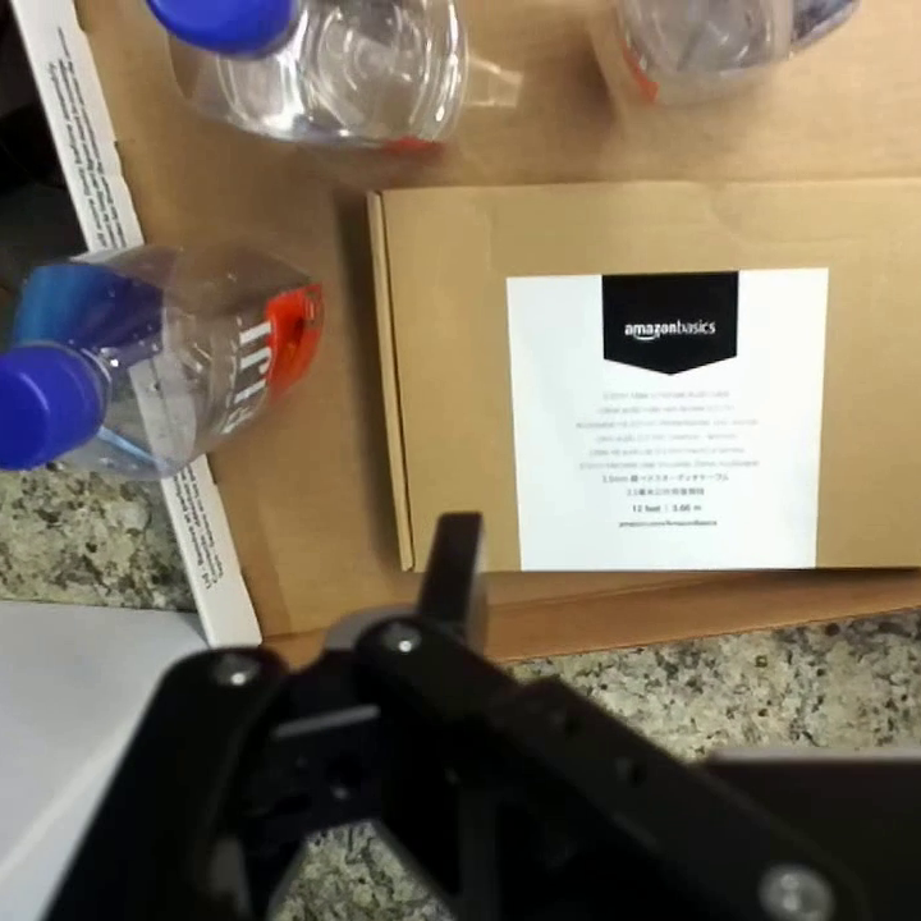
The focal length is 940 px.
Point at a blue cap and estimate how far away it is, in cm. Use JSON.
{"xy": [28, 394], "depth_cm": 23.7}
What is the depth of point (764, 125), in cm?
38.2
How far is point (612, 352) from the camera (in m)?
0.387
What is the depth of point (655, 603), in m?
0.428
